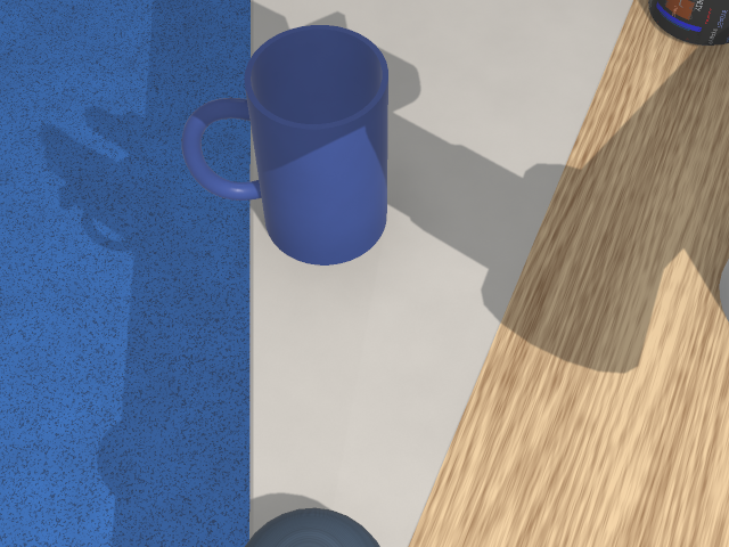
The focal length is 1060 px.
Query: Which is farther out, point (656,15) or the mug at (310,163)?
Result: point (656,15)
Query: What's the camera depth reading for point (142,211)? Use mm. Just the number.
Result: 1521
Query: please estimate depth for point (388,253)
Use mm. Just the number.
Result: 571
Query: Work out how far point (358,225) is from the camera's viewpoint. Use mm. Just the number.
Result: 546
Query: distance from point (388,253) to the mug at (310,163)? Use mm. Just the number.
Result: 93
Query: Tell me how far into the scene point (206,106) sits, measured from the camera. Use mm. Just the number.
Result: 508
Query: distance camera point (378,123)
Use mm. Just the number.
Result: 499
